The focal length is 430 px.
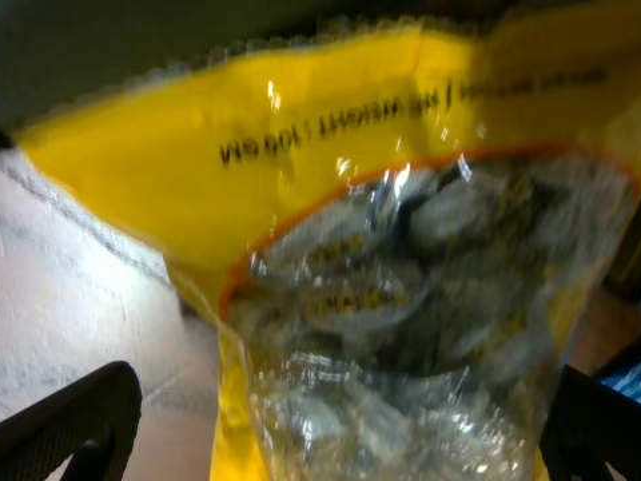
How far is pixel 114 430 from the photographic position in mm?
87

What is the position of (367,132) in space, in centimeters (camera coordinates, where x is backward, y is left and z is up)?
(-6.9, -0.8, 1.7)

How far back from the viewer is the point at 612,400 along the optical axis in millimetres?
72

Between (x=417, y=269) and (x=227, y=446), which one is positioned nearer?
(x=417, y=269)

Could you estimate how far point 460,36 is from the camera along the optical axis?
2.59 inches

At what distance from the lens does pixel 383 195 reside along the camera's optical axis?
7.3 cm

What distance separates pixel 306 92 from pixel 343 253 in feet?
0.09

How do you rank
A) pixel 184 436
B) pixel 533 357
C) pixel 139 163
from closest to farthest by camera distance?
pixel 139 163, pixel 533 357, pixel 184 436

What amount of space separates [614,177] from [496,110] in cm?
2.4

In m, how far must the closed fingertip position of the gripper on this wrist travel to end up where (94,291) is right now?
0.07

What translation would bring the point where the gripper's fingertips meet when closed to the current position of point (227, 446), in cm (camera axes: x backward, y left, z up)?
(-1.3, 2.5, -1.7)

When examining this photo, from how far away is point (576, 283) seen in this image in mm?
81

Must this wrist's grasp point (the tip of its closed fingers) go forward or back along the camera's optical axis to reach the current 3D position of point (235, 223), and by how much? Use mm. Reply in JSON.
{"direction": "back", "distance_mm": 23}

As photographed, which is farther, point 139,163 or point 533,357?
point 533,357

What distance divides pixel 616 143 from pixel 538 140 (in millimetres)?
13

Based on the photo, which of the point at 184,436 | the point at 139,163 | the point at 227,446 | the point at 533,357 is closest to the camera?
the point at 139,163

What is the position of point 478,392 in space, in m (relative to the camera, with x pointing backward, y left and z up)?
(-0.086, -0.032, -0.031)

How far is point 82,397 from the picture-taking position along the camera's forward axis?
3.00 inches

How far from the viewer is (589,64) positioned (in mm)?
69

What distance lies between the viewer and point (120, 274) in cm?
11.0

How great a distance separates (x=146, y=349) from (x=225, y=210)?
66mm

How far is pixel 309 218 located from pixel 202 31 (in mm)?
47

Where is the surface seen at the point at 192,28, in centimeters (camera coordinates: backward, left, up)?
(-8.8, 2.6, 4.3)

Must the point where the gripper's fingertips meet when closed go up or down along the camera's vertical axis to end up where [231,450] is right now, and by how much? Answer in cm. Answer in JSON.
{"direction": "down", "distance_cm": 1.8}

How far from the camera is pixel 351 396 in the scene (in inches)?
3.51

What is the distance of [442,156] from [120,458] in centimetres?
8.7

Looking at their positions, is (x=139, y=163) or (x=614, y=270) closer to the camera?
(x=139, y=163)
